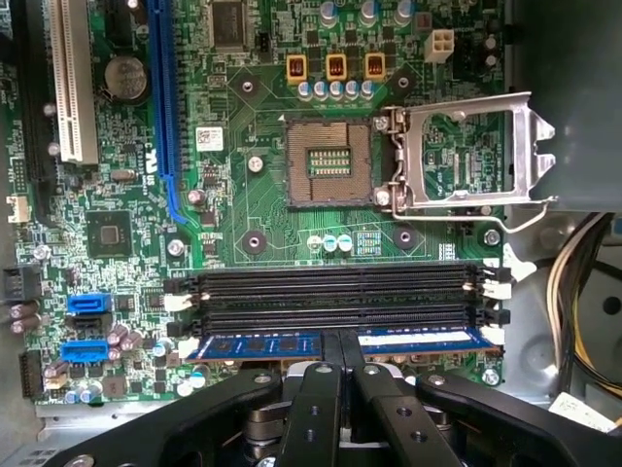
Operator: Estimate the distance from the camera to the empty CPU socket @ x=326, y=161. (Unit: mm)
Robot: 187
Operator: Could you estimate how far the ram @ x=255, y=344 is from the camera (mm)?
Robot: 179
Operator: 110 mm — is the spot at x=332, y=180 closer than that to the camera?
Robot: No
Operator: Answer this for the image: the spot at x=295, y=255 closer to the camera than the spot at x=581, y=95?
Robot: No
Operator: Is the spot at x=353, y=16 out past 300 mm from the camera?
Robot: No
